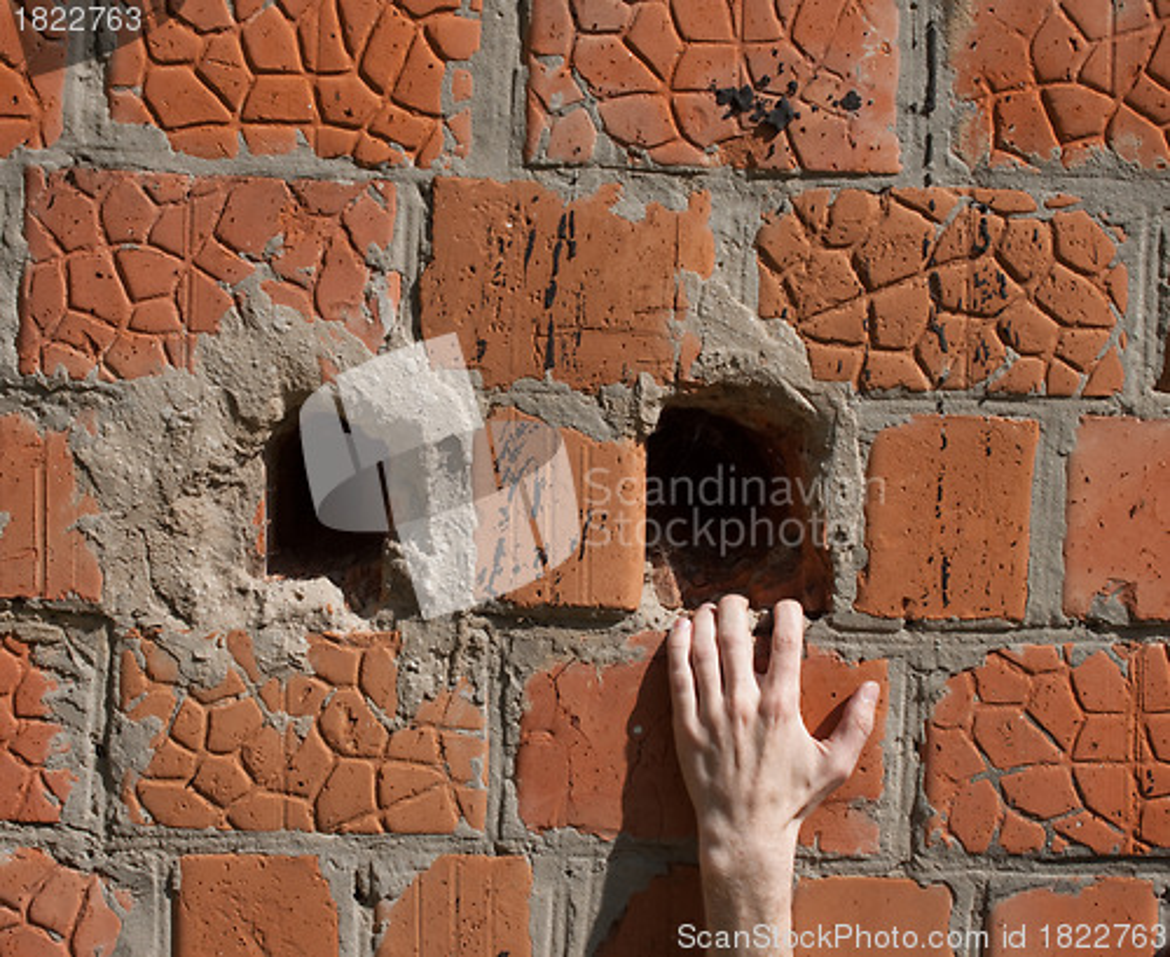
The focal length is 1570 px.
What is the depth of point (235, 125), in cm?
106.7
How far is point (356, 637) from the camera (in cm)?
108.9
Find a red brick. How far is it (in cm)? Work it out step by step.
Position in the image: (183, 263)
Endpoints: (24, 286), (389, 235)
Size in pixels = sqrt((389 - 24)^2 + (286 - 235)^2) = 369 px
Actual size: about 25.0 cm
Depth = focal length * actual size / size in pixels = 1570 * 25.0 / 369 = 106.4 cm
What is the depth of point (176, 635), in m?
1.08
